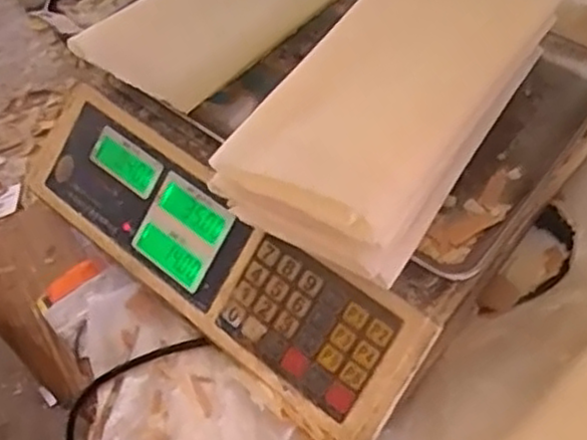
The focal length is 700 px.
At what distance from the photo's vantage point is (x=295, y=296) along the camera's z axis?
45.4cm

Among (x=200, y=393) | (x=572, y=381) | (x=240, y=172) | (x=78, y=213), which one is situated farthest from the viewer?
(x=78, y=213)

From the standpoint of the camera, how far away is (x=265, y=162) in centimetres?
38.4

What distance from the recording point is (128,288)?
1.724ft

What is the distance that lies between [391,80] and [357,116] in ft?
0.113

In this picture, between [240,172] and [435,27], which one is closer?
[240,172]

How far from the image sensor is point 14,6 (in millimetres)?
789

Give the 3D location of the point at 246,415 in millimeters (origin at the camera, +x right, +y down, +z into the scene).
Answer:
(-30, 120, 441)

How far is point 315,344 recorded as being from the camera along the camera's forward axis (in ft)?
1.465

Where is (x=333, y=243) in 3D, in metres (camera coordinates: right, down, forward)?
(0.021, 0.012, 0.379)

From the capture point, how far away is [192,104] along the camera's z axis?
1.560 feet

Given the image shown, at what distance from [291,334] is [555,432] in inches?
6.37

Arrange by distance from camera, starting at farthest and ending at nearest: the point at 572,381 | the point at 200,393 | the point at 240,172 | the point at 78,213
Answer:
the point at 78,213, the point at 200,393, the point at 572,381, the point at 240,172

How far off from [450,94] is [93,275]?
1.014 ft

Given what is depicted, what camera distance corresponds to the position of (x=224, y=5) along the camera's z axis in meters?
0.499

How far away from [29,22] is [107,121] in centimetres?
31.6

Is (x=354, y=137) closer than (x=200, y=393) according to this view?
Yes

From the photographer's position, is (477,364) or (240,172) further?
(477,364)

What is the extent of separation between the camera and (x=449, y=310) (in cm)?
43.0

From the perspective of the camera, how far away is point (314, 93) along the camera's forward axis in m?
0.415

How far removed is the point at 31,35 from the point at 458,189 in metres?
0.529

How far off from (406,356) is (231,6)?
0.271 meters

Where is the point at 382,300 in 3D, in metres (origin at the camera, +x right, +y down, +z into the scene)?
(0.053, 0.047, 0.424)
